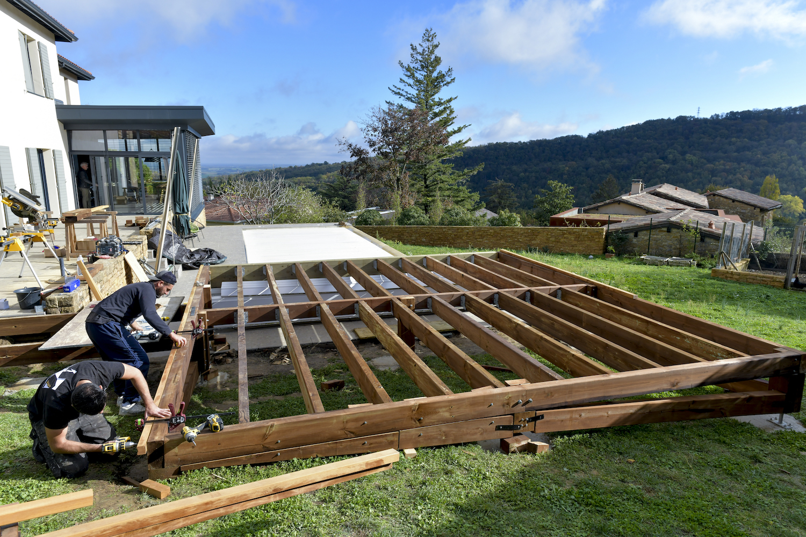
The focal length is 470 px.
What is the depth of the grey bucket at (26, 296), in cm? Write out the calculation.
Edge pixels: (13, 292), (40, 292)
True size ≈ 33.2 cm
Size in pixels = 40 − 13 = 27 px
Distance from the camera = focal length × true size ÷ size in pixels = 470 × 33.2 ÷ 27 = 577.9 cm
